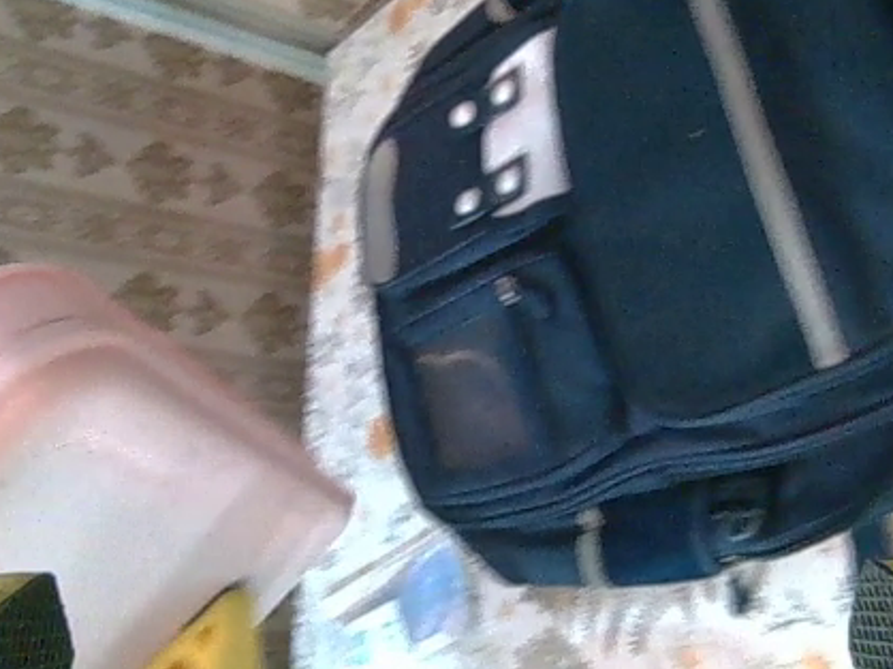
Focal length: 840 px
From where the picture was taken, the pink case near (26, 428) is about 139 millimeters away.
From where the picture was taken, the backpack near (744, 219) is about 349 millimeters away.
From the hand's current position, the pink case near (26, 428) is to the left.
